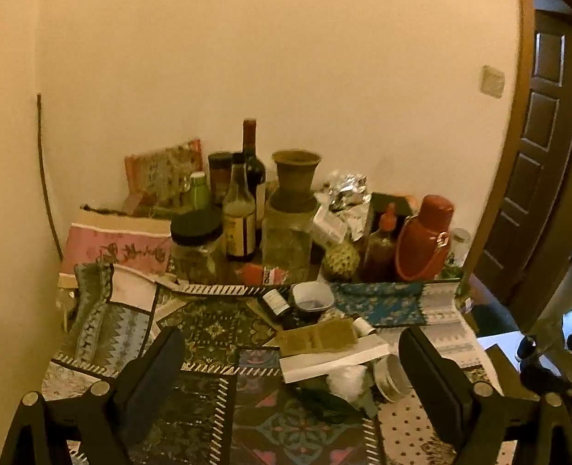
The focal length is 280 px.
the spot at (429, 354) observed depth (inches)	3.2
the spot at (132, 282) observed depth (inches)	17.1
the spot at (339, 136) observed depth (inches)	27.7
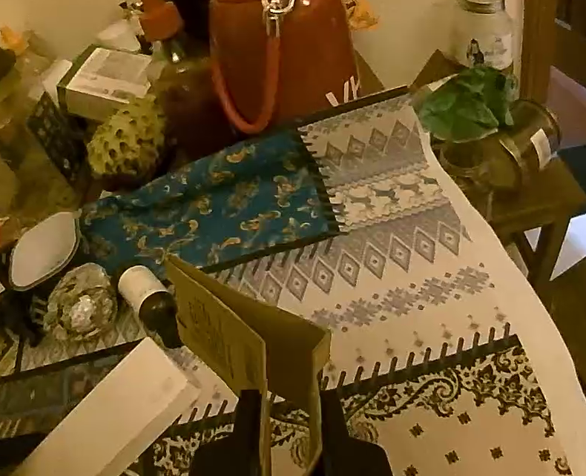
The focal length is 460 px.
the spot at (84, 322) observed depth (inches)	11.2
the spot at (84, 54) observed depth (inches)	17.7
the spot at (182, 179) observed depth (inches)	13.5
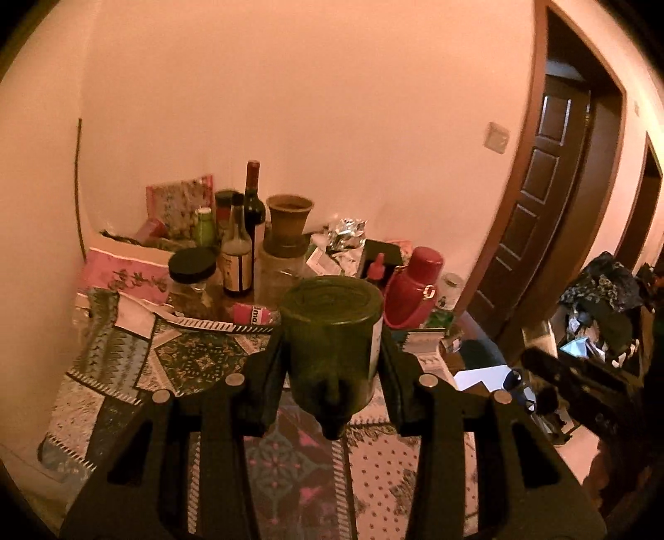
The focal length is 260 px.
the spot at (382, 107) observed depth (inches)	22.1
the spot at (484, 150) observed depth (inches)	24.6
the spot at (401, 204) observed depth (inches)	28.3
